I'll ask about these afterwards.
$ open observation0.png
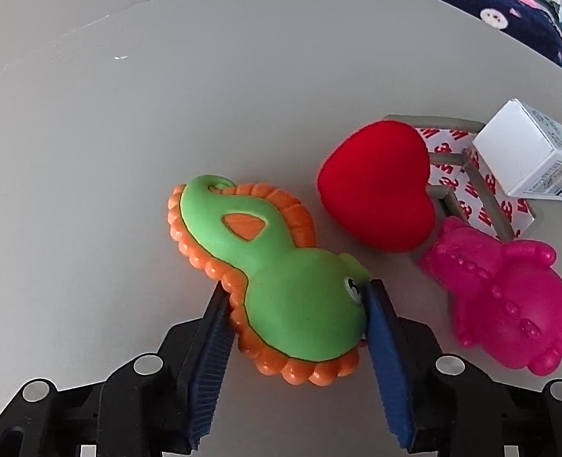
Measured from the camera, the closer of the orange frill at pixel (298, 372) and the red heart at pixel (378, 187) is the orange frill.
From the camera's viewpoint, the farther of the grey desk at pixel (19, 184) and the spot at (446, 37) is the spot at (446, 37).
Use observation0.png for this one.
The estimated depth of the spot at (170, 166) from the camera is 16 cm.
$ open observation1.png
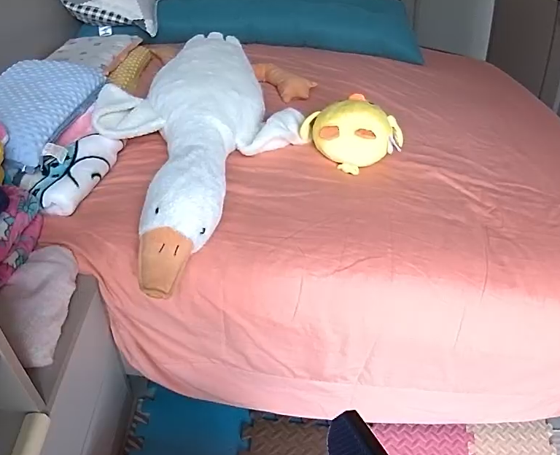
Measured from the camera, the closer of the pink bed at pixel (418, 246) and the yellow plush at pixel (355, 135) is the pink bed.
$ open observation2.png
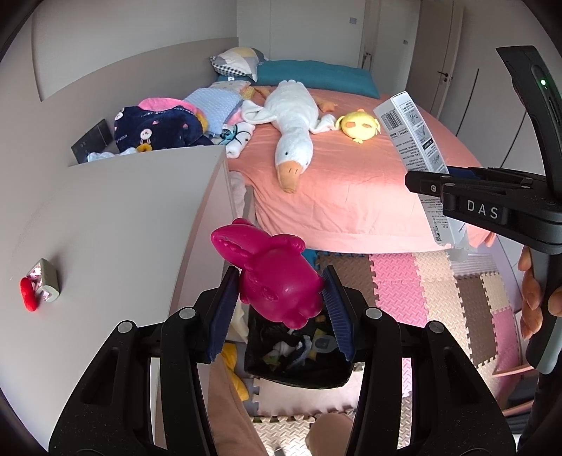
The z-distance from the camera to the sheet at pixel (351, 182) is 78 cm.
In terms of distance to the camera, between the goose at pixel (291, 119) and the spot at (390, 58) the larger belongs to the spot at (390, 58).
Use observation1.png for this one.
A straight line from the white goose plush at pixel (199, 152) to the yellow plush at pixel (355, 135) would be 35 cm long.
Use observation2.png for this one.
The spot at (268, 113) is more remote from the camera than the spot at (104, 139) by 43 cm.
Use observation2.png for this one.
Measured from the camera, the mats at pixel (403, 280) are 98 cm away.
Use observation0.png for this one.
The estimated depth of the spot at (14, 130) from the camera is 17 cm.
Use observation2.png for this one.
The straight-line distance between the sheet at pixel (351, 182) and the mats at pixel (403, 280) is 62 cm.
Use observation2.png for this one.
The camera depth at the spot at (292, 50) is 209 cm.
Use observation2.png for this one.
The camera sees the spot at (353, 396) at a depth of 65 cm.
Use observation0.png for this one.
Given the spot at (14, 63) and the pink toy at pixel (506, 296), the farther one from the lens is the spot at (14, 63).
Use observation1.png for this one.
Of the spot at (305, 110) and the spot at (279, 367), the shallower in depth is the spot at (279, 367).
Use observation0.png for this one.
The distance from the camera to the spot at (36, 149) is 16 cm.
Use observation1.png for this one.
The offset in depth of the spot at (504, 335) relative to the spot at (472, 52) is -292 cm.
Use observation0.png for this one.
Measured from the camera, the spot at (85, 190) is 15 cm away.
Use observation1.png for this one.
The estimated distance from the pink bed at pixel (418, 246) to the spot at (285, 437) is 52 cm.
